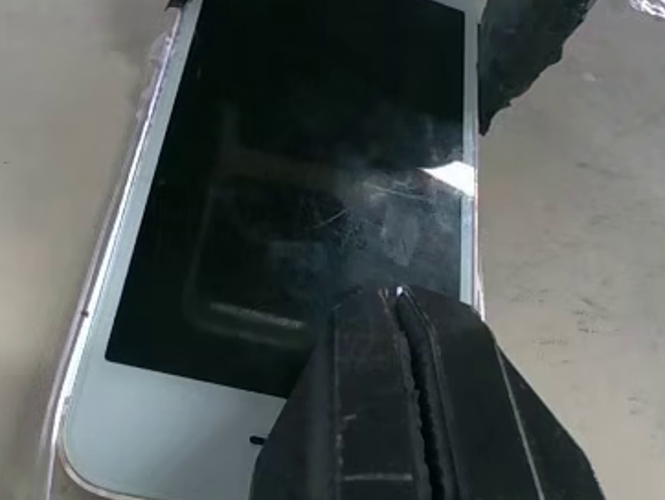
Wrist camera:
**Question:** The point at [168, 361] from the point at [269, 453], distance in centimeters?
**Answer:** 2.4 centimeters

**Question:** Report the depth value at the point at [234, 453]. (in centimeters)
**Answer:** 8.6 centimeters

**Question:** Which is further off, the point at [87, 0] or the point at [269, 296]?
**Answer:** the point at [87, 0]

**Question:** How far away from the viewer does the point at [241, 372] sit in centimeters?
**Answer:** 9.3 centimeters

